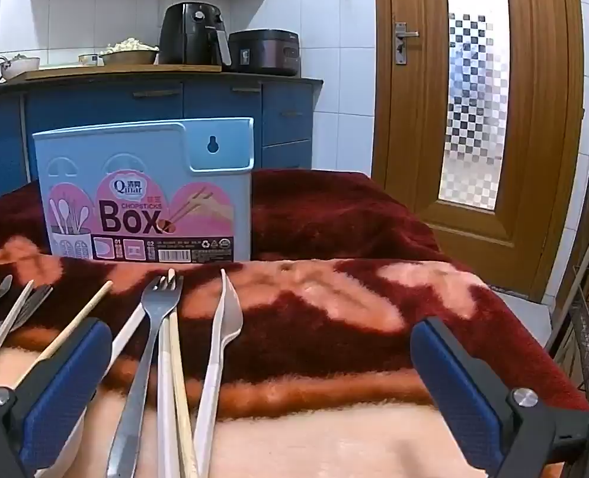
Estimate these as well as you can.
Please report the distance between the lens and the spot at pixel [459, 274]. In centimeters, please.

approx. 26 centimeters

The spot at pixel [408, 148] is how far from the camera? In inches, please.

approx. 56 inches

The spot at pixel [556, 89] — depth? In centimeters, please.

approx. 102 centimeters

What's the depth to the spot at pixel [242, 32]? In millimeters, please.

approx. 1328 millimeters

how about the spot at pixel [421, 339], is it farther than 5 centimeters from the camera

yes

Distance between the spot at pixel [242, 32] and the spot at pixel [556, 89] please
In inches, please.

approx. 51 inches

